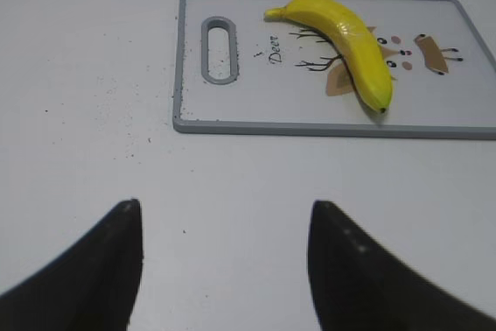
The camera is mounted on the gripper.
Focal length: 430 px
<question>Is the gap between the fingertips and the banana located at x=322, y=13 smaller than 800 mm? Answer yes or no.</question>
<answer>yes</answer>
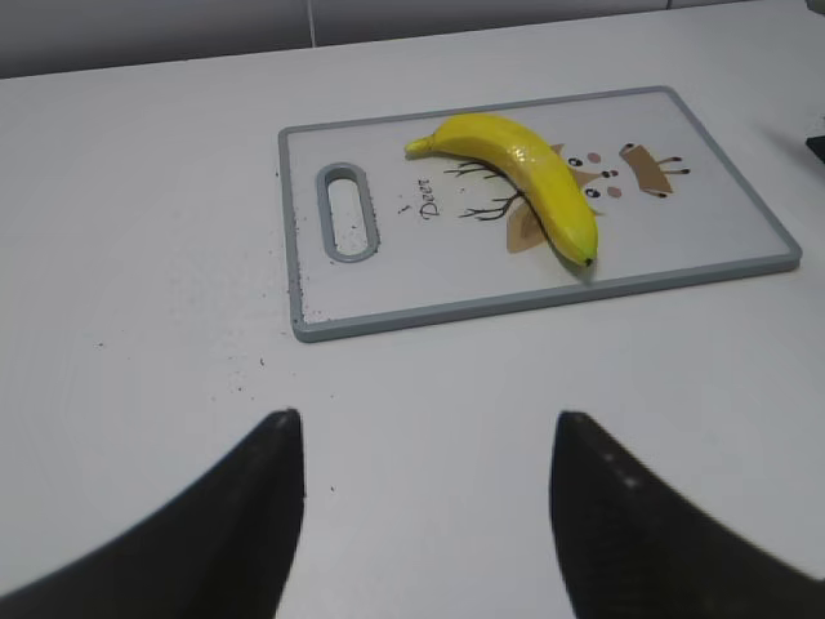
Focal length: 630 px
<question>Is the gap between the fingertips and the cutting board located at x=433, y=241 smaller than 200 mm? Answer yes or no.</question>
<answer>no</answer>
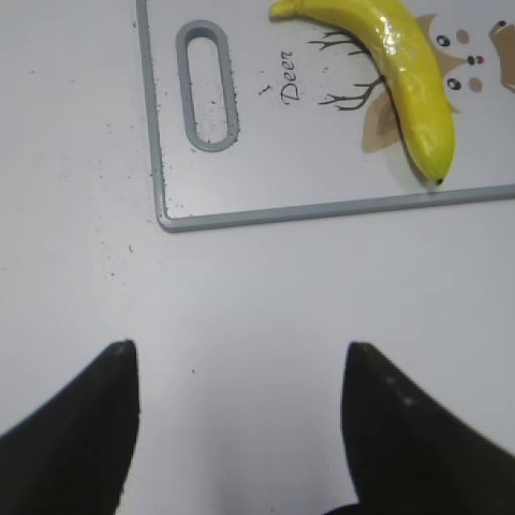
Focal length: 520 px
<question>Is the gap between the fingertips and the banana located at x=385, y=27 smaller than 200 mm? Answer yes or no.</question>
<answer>no</answer>
